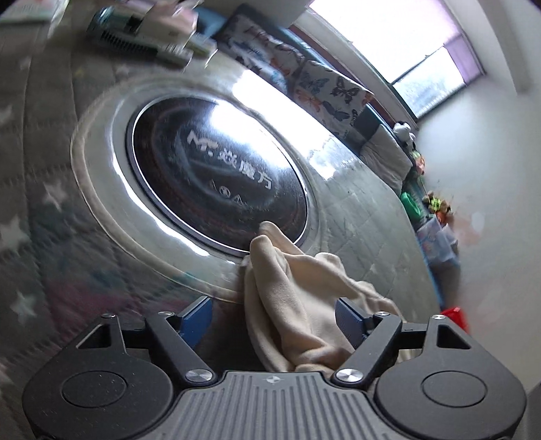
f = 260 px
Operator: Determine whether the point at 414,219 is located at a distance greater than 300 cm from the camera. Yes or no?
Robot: No.
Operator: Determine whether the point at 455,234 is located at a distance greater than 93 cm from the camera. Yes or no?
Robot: Yes.
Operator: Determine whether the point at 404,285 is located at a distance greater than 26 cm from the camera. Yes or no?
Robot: Yes.
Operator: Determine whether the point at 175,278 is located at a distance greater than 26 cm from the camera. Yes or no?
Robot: No.
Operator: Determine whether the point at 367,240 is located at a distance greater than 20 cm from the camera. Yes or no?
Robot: Yes.
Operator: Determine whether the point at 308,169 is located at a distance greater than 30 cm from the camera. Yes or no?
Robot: Yes.
